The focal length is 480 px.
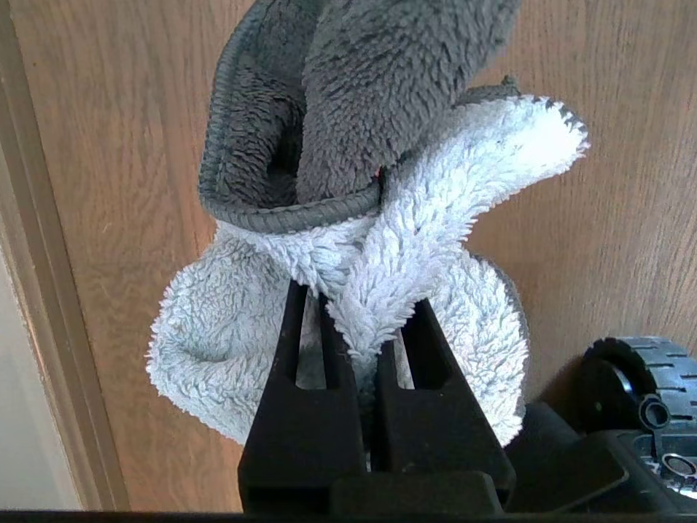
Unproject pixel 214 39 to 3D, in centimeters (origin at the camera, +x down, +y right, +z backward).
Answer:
(-19.3, -11.7, -40.9)

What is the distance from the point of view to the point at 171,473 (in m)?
0.605

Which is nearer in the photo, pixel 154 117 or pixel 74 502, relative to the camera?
pixel 154 117

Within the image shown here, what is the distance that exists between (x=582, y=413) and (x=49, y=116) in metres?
0.631

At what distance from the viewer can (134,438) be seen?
0.576 m

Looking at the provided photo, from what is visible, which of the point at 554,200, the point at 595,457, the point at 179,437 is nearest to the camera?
the point at 595,457

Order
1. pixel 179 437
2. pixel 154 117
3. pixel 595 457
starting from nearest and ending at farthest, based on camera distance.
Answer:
pixel 595 457, pixel 154 117, pixel 179 437

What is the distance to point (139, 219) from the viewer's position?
1.524 ft

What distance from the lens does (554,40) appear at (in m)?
0.436

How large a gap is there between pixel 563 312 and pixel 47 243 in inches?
21.35

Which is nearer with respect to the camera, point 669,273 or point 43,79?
point 43,79

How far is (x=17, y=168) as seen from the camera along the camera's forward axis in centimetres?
38.8

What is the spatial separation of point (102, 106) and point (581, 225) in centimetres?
48.2

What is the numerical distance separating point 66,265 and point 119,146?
138 mm

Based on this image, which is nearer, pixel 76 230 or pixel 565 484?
pixel 565 484

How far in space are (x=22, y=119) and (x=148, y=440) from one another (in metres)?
0.399

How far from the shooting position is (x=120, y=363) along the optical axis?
1.738 ft

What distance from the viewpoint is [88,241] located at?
46.7cm

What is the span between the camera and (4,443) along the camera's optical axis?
1.305 ft

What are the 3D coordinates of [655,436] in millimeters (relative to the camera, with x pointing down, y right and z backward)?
(137, 238, -390)

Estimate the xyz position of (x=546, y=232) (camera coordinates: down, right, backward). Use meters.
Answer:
(-0.030, 0.201, -0.510)

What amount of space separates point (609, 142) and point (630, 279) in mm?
157

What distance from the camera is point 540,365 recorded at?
57.9cm
